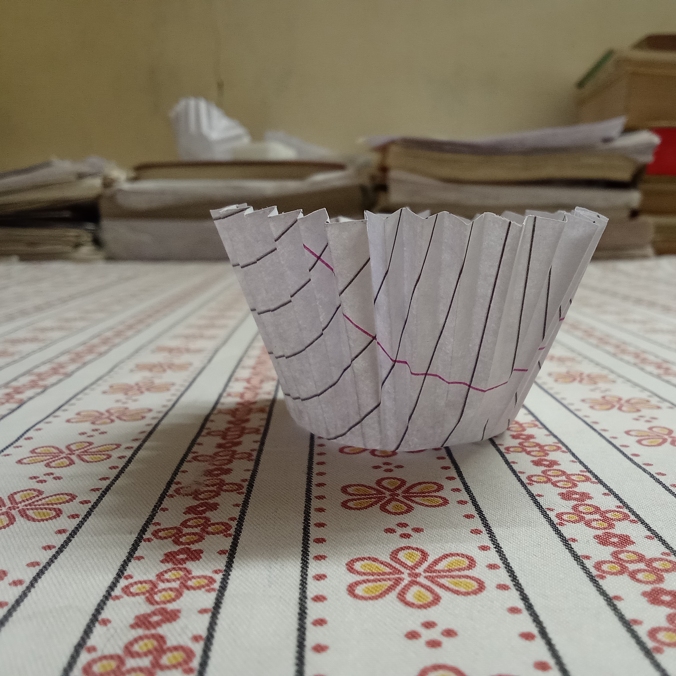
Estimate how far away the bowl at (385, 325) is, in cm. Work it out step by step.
Opposite edges: (211, 215), (606, 220)
Actual span ≈ 7.3 cm
Span in pixels = √((606 − 211)² + (220 − 215)²) = 395 px
Focal length ≈ 730 px
Distance from the camera = focal length × actual span / span in pixels = 730 × 7.3 / 395 = 13.5 cm
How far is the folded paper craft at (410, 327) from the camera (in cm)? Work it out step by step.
Opposite edges: (211, 214), (607, 222)
Actual span ≈ 7.3 cm
Span in pixels = √((607 − 211)² + (222 − 214)²) = 396 px
Distance from the camera = focal length × actual span / span in pixels = 730 × 7.3 / 396 = 13.5 cm
